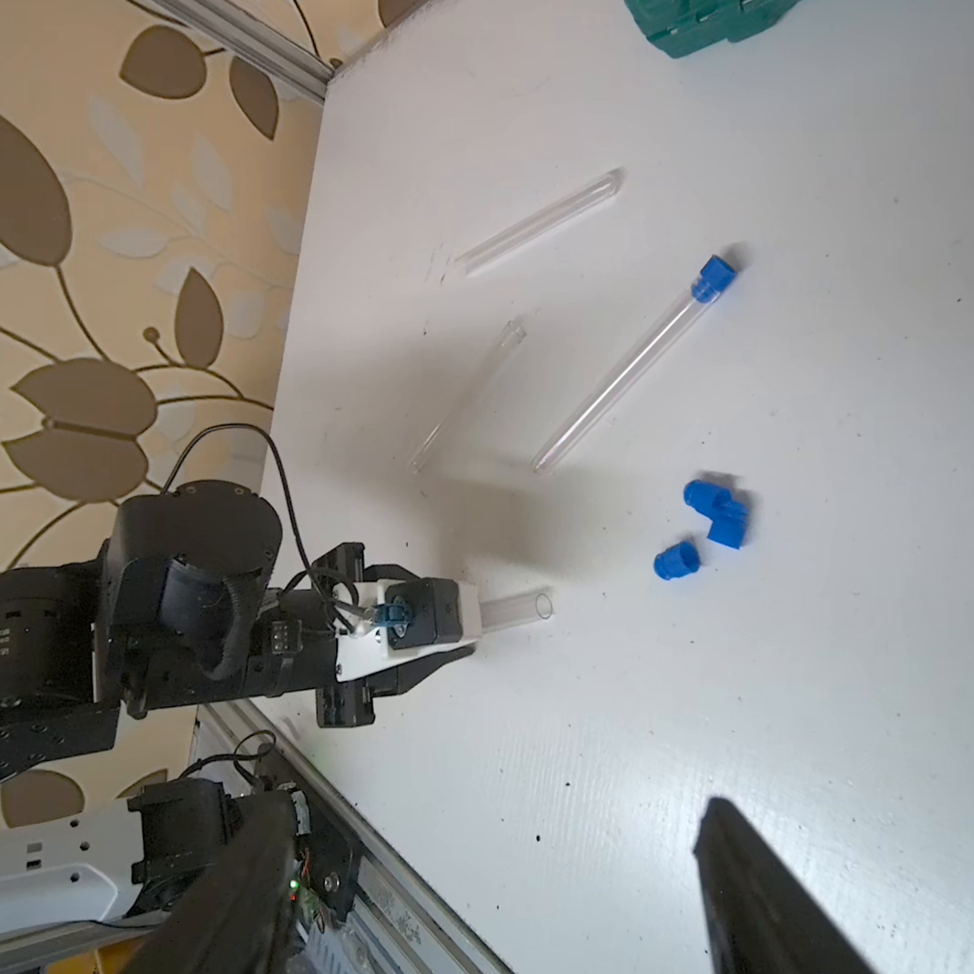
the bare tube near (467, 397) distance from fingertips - 39.1 cm
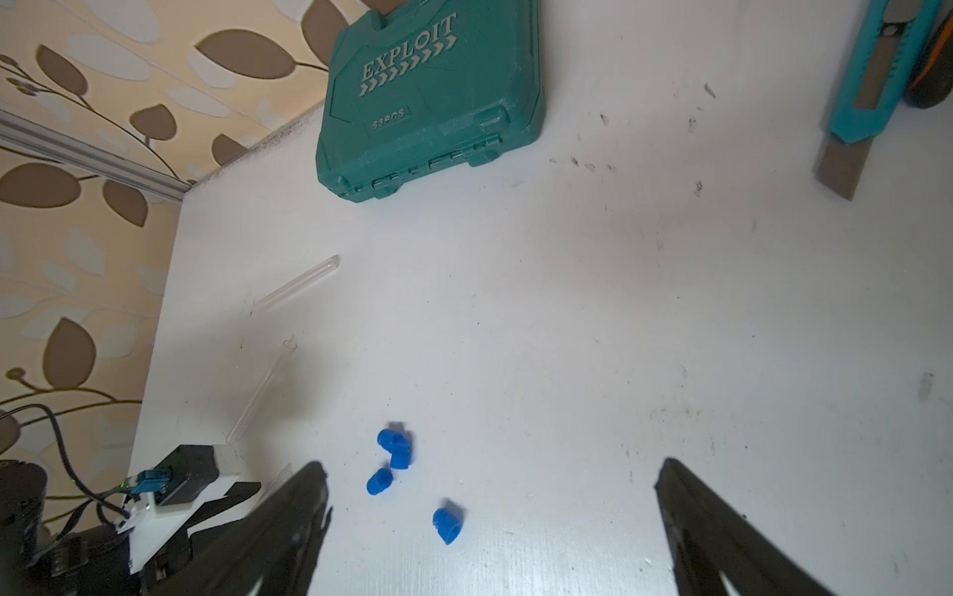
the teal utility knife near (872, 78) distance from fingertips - 28.3 cm
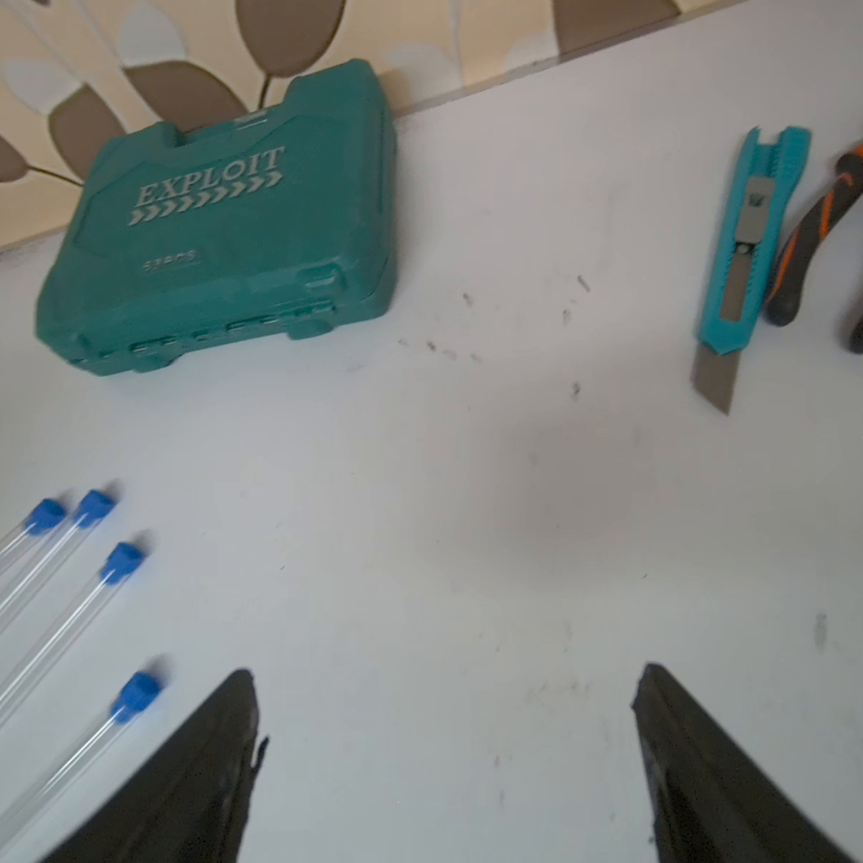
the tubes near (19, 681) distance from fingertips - 33.4 cm
